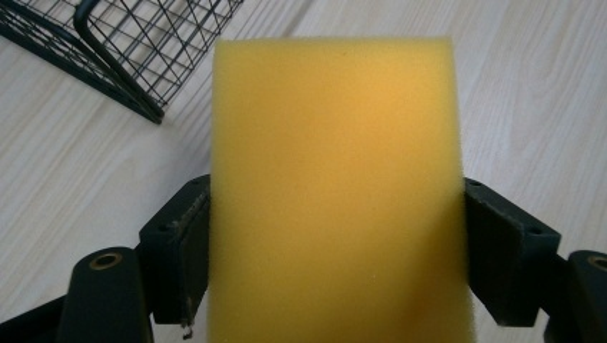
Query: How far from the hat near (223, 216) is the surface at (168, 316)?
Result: Can't see any hat.
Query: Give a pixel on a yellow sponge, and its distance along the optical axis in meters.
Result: (337, 193), 0.081 meters
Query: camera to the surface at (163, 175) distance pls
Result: Approx. 0.168 meters.
